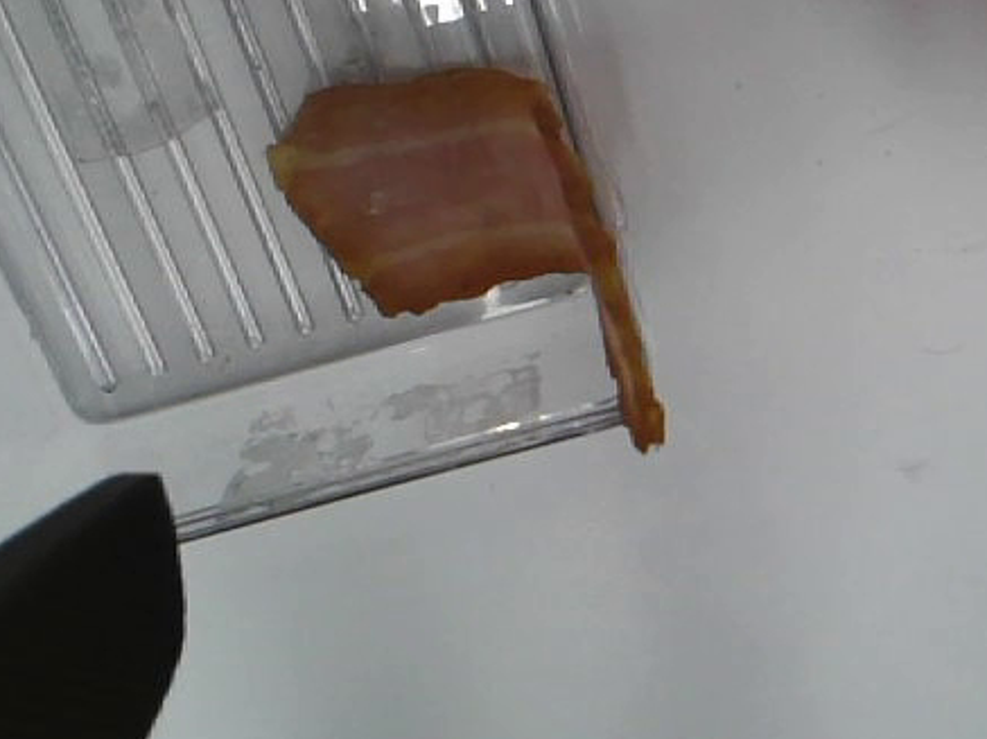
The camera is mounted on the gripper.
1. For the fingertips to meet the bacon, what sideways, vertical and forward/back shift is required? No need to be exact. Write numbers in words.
left: three centimetres / up: zero centimetres / forward: twelve centimetres
